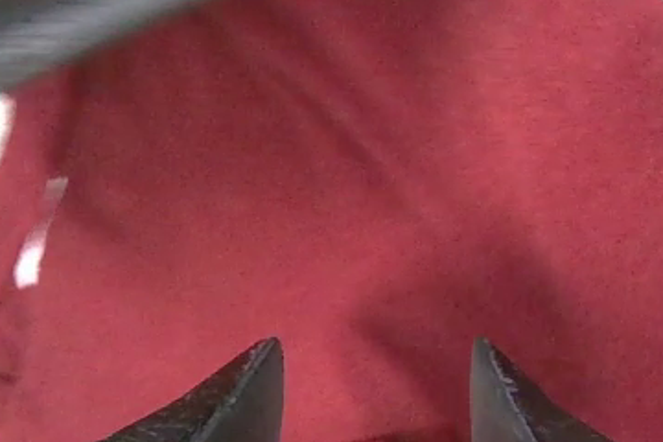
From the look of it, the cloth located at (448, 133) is 15 cm from the camera.
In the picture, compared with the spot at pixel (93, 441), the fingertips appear higher.
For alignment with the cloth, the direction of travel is right.
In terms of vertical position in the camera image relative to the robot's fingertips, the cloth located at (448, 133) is further up.
